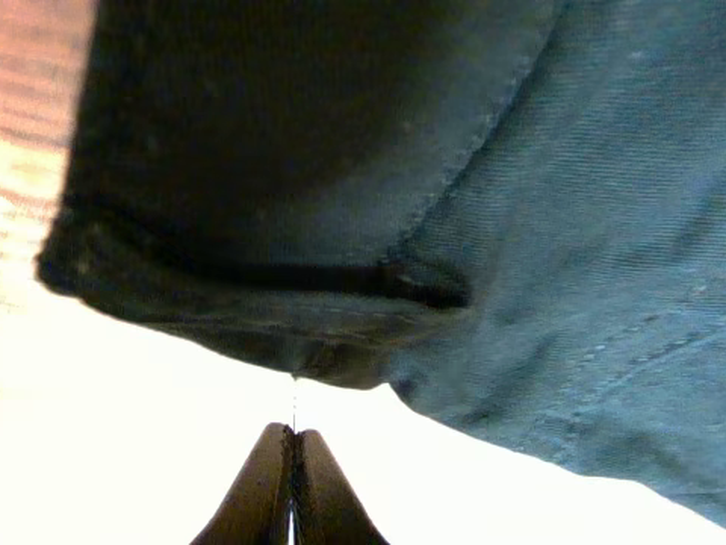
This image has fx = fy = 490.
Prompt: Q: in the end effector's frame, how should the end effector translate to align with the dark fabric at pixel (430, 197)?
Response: 2.8 cm to the right and 4.2 cm up in the tool frame.

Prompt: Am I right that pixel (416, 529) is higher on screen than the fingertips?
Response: No.

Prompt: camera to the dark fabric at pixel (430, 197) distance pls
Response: Roughly 10.0 cm.

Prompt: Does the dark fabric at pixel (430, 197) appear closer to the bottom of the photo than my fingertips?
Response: No.

